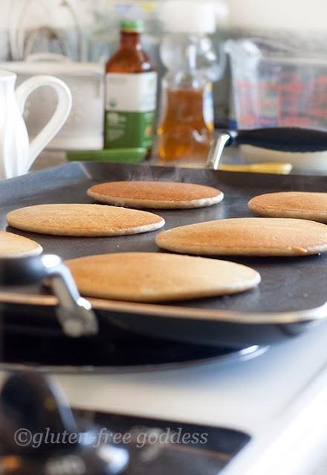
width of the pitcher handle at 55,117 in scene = 5 centimetres
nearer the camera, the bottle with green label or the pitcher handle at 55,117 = The pitcher handle
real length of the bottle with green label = 15 centimetres
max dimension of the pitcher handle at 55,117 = 10 centimetres
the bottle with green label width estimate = 6 centimetres
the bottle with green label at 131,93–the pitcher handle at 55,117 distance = 22 centimetres
